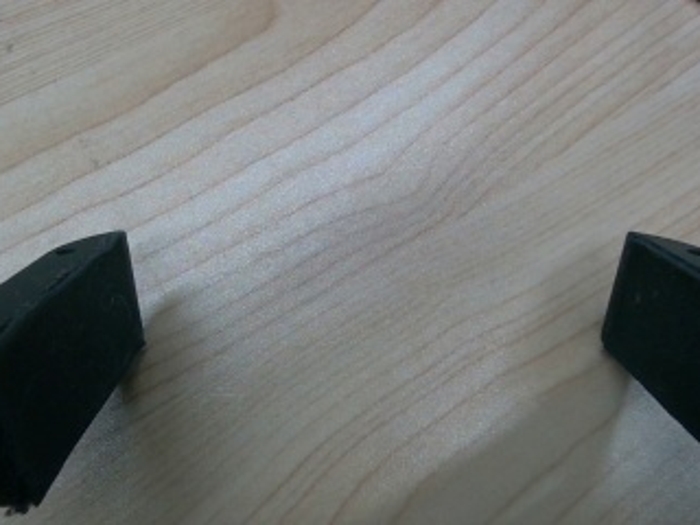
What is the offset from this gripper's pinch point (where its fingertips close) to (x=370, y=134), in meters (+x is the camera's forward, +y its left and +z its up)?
(0.003, 0.002, 0.033)

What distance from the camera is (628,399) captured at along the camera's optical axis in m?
0.093

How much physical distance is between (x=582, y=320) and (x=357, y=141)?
64 millimetres

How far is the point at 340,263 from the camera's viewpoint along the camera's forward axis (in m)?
0.102

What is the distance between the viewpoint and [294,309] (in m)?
0.098

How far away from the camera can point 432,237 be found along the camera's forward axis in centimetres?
10.5

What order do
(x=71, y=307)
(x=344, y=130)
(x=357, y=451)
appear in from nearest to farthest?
(x=71, y=307) < (x=357, y=451) < (x=344, y=130)

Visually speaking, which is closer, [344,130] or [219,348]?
[219,348]

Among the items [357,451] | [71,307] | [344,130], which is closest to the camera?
[71,307]

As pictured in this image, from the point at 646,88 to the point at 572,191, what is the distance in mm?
40

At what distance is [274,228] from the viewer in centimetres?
10.5

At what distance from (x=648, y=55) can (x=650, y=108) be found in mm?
18

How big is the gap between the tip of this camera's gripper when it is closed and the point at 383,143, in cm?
3.1

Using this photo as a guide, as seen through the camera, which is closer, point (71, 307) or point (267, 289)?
point (71, 307)

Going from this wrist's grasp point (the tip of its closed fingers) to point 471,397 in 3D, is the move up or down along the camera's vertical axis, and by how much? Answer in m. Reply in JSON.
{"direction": "down", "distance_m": 0.024}

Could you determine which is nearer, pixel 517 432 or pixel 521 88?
pixel 517 432

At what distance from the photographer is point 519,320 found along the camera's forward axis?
0.099 m

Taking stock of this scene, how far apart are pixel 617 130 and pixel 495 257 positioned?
4.9 cm

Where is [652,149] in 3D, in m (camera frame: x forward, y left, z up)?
(0.116, -0.073, 0.027)

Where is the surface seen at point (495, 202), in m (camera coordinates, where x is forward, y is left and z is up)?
(0.109, -0.033, 0.014)

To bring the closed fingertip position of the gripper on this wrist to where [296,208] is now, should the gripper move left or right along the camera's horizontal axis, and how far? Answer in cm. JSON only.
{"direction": "left", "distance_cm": 1.9}

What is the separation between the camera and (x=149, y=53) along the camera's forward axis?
12.2cm

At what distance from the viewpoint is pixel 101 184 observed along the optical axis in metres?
0.107

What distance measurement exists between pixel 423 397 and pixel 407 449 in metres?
0.010

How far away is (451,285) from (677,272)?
4.1 cm

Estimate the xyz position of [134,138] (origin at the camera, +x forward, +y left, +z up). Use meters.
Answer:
(0.112, 0.051, 0.030)

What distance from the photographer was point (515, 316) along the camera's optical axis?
99 mm
